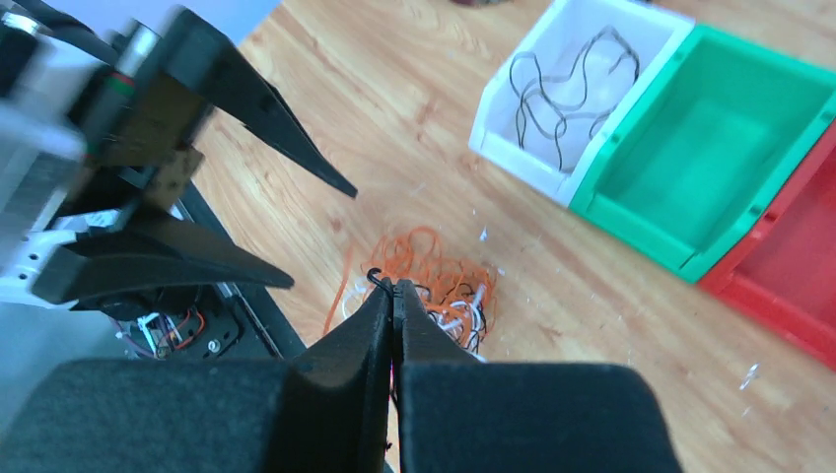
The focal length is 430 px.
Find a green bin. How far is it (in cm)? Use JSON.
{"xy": [730, 117], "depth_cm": 40.0}
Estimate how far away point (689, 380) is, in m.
0.36
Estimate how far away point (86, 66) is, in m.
0.14
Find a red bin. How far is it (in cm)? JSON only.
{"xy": [770, 278], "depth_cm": 35.8}
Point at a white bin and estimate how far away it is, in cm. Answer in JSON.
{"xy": [654, 29], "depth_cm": 37.5}
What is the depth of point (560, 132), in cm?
44.5
